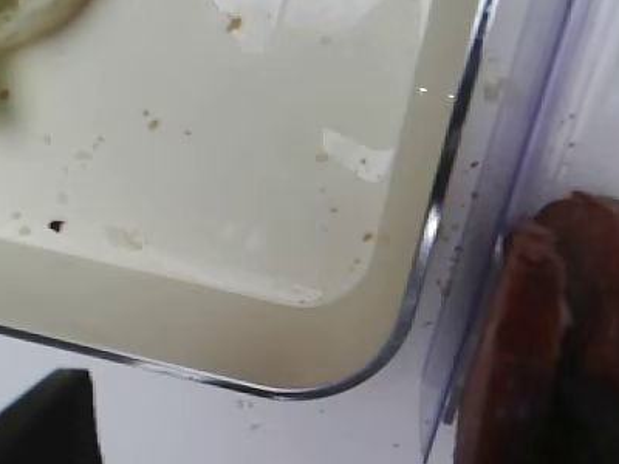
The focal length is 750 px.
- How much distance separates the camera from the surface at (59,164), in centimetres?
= 18.5
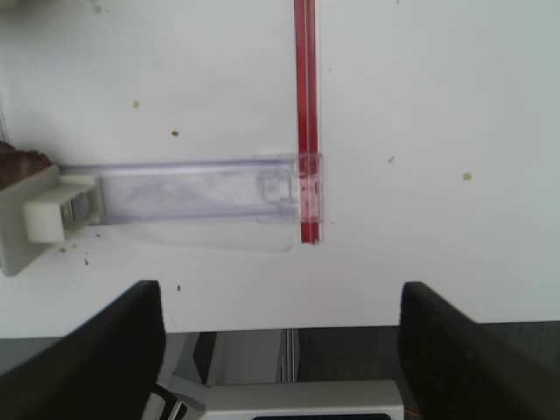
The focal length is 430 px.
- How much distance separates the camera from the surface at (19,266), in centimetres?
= 18.8
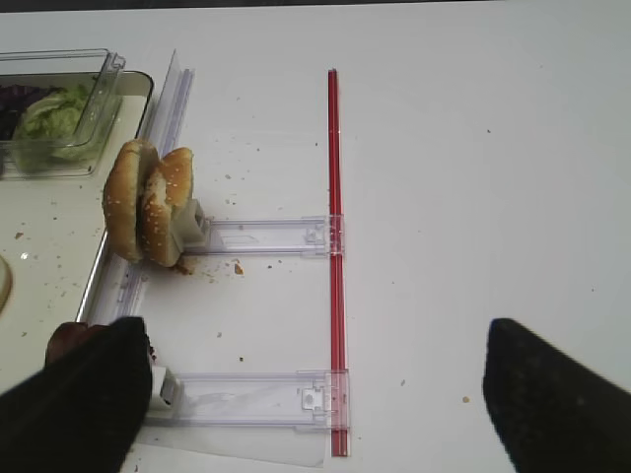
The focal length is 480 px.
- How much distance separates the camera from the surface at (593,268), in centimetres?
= 38.5
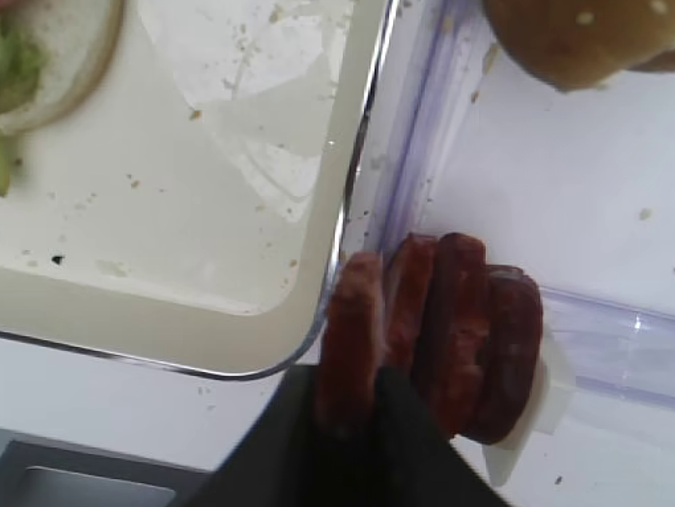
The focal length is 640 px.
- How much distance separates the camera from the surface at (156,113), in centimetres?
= 19.8
